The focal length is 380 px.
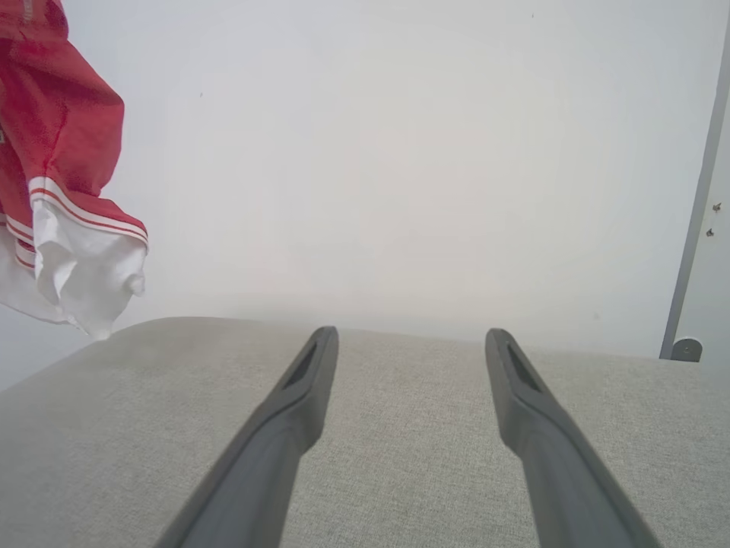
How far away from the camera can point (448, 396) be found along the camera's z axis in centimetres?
33.5

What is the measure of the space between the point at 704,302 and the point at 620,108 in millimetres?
349

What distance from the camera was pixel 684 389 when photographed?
30.3 cm

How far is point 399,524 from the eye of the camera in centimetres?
22.5

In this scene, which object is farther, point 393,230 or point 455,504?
point 393,230

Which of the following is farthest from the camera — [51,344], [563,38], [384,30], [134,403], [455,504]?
[51,344]

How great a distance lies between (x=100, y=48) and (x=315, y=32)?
463 millimetres

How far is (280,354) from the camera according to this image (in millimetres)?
459

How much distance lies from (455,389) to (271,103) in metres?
0.559

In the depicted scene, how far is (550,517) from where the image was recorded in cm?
5.9

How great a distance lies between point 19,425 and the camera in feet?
1.336

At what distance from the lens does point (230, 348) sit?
49.8 centimetres

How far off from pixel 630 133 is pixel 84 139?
23.85 inches

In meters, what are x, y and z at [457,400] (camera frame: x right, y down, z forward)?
(0.084, 0.115, 0.326)

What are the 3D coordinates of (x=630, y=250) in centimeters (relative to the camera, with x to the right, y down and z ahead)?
(38.5, -3.5, 50.4)

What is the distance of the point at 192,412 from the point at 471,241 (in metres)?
0.450

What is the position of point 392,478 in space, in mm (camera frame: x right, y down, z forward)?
(19, 147, 258)

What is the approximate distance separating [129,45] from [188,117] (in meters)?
0.163

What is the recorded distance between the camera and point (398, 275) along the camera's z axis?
67.8 cm

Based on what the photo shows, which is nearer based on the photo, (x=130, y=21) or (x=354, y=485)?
(x=354, y=485)

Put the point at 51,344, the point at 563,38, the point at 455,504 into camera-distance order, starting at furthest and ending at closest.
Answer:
1. the point at 51,344
2. the point at 563,38
3. the point at 455,504

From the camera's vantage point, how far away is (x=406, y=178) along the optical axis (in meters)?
0.610

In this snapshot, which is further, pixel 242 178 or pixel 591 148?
pixel 242 178
